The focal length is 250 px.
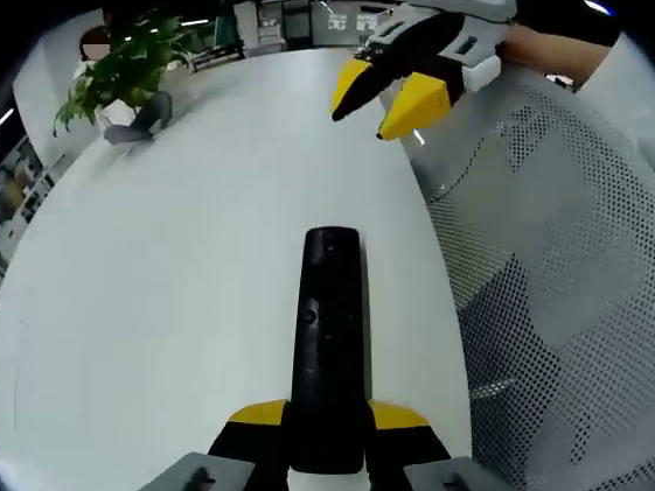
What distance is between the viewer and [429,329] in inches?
5.32

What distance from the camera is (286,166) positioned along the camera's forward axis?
245mm

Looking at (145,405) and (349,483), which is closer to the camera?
(349,483)

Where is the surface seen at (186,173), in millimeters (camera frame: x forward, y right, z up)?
(262, -173, 95)

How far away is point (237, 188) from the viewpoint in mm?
228

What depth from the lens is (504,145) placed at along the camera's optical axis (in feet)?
0.502

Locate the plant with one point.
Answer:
(115, 69)

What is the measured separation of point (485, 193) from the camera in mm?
173

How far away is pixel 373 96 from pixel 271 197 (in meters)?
0.122

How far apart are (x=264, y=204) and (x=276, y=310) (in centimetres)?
10.1

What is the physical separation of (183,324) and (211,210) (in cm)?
11.0

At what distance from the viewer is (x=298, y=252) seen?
0.573 feet

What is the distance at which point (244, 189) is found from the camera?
22.5 cm

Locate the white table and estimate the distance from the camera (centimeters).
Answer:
[154, 307], 15.2 centimeters

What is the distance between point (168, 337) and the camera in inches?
5.38

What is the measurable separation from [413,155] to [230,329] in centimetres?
23.9

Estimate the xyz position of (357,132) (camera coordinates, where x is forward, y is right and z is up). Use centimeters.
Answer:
(28.9, 3.7, 14.5)

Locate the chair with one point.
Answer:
[564, 316]

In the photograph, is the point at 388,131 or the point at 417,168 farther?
the point at 417,168

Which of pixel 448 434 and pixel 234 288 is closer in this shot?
pixel 448 434
